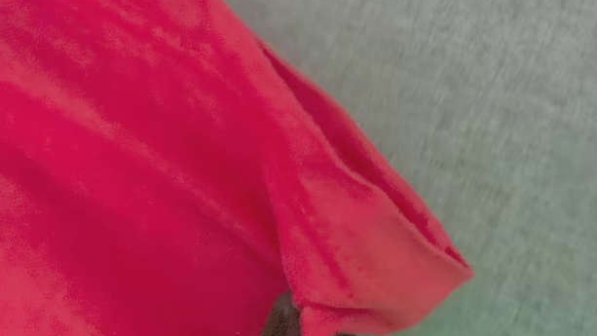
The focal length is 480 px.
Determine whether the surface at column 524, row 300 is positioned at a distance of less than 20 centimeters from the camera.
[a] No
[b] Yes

[b]

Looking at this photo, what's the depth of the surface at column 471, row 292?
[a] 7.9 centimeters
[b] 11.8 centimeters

[b]

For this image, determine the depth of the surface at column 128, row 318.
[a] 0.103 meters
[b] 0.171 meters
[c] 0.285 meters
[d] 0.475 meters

[a]

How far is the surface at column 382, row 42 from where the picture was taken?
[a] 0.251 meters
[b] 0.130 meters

[b]

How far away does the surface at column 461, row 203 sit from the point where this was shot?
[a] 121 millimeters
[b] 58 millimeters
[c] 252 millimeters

[a]

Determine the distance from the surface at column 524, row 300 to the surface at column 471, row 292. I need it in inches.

0.5 inches.

